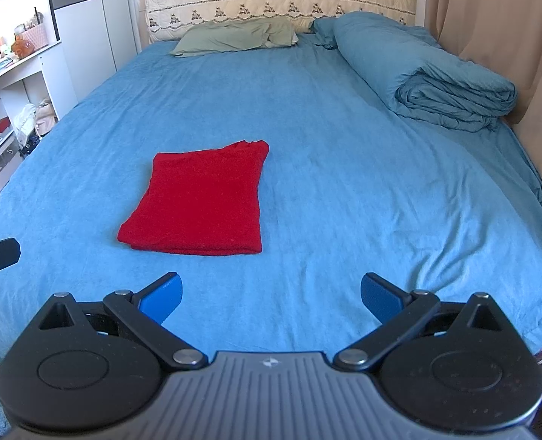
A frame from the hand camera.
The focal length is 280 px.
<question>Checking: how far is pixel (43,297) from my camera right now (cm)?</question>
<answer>Roughly 39 cm.</answer>
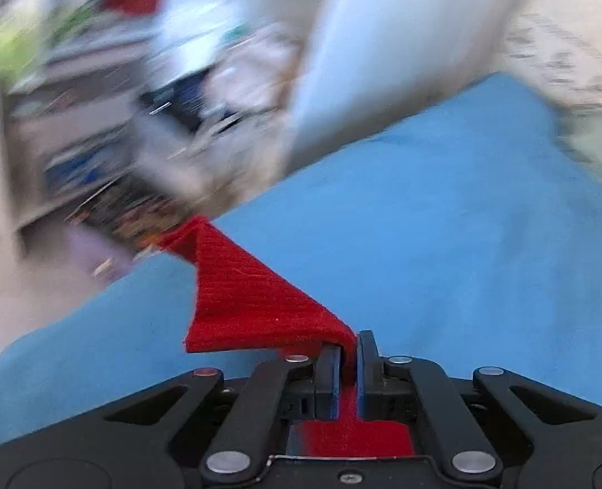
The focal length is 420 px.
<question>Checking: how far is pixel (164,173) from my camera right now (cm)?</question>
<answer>Roughly 78 cm.</answer>
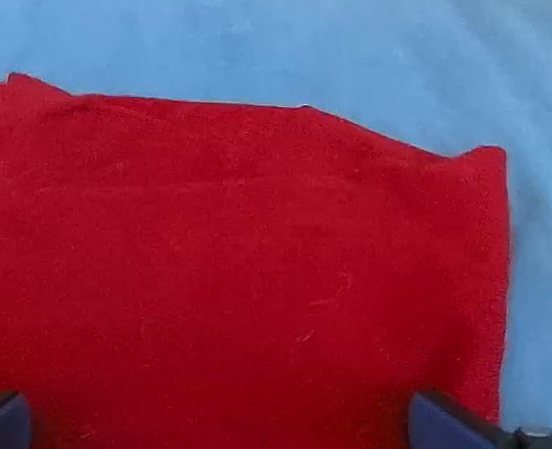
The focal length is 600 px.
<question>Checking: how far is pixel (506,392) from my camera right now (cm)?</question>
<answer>Roughly 16 cm.</answer>
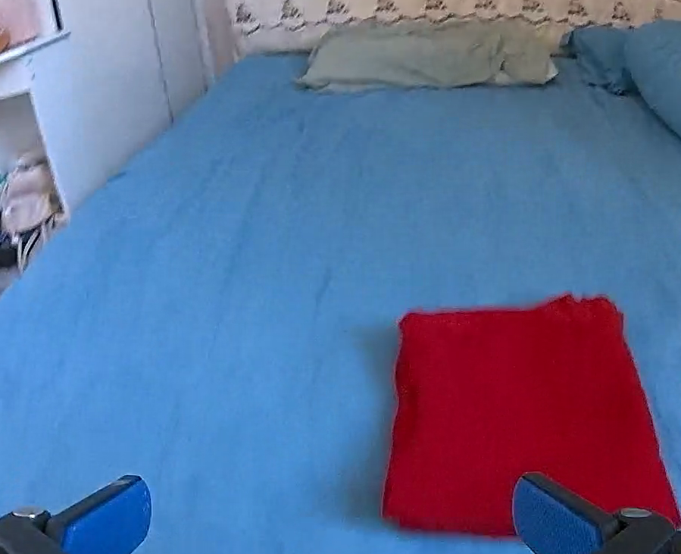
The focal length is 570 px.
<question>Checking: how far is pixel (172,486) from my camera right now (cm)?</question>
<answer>Roughly 42 cm.</answer>
